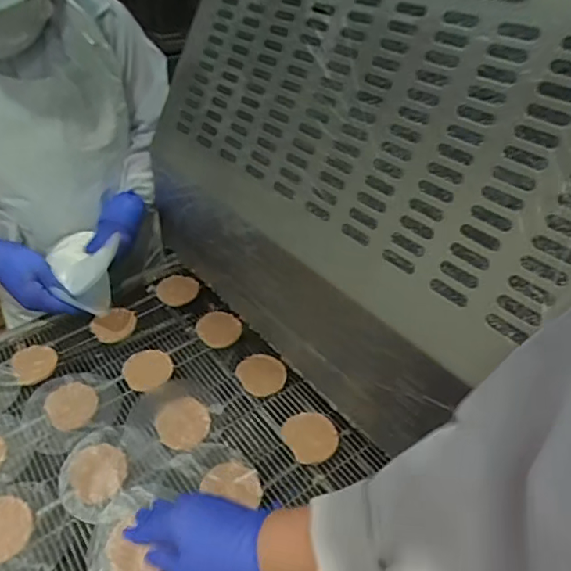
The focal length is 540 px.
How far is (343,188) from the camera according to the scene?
1.854ft

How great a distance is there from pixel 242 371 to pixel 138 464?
180 millimetres

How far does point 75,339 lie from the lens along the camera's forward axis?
32.65 inches

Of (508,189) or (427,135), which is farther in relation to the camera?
(427,135)

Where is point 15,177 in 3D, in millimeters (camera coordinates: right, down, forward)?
(-409, -164, 818)

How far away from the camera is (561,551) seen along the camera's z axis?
31.1 centimetres

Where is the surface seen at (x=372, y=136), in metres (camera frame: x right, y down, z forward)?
(0.088, -0.150, 0.545)

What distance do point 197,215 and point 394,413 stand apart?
399 millimetres

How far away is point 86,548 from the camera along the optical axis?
1.892 ft

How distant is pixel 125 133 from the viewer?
92.7 cm

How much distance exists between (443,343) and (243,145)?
35.9cm

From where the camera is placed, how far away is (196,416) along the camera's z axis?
2.280 ft

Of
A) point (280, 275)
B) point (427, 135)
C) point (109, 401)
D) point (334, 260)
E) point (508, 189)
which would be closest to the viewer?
point (508, 189)

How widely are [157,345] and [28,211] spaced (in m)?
0.297

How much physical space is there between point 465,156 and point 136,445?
0.501m

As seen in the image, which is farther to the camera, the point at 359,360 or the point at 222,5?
the point at 222,5

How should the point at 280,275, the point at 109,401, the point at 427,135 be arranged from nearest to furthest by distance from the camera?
the point at 427,135, the point at 280,275, the point at 109,401

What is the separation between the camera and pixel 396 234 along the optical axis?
1.683 ft

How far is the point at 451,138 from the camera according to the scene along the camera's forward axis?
0.482 meters

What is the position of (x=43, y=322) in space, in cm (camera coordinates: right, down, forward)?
(-37.8, 5.8, 84.3)

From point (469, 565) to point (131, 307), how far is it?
2.177 feet

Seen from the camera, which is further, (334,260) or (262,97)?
(262,97)

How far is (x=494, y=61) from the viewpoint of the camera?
458 mm
